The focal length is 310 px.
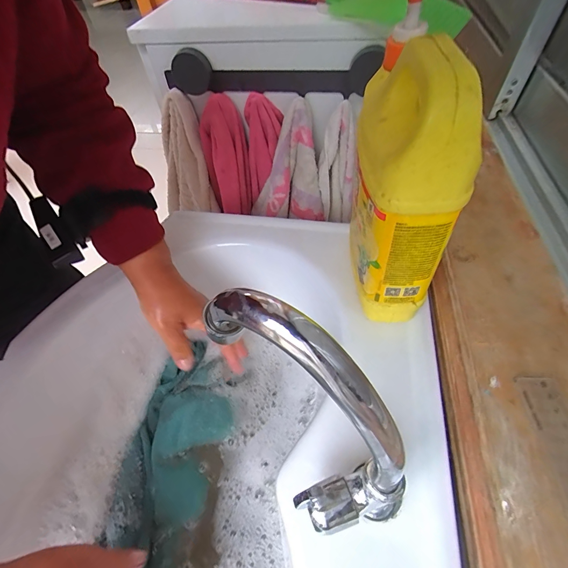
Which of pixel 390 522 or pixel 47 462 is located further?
pixel 47 462

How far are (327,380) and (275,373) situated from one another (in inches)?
12.53

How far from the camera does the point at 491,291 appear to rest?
0.291 metres

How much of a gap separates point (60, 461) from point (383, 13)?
630 millimetres

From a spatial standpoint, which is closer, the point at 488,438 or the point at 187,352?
the point at 488,438

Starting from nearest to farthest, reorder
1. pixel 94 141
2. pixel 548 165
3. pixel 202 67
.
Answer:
pixel 94 141
pixel 548 165
pixel 202 67

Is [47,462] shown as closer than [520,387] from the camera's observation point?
No

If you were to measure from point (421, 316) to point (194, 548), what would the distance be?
327 millimetres

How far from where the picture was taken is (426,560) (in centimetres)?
21.5

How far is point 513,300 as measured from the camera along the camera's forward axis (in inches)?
11.32

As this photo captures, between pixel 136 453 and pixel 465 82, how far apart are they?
0.444 meters

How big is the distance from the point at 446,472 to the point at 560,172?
354 millimetres

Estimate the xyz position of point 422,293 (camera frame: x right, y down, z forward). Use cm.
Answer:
(12.3, 0.8, 27.9)

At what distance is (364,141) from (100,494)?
42.9 cm

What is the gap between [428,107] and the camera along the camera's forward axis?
0.519 feet

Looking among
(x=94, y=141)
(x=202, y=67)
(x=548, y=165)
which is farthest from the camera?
(x=202, y=67)

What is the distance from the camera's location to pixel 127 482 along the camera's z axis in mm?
343

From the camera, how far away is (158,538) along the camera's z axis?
313 mm

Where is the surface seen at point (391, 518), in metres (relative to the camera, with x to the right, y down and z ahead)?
(0.079, 0.172, 0.231)

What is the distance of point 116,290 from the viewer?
0.407 m

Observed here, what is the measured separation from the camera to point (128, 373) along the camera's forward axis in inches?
15.64

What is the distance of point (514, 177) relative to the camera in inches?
15.72

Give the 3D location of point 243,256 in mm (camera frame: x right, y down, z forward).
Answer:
(-56, -38, 442)
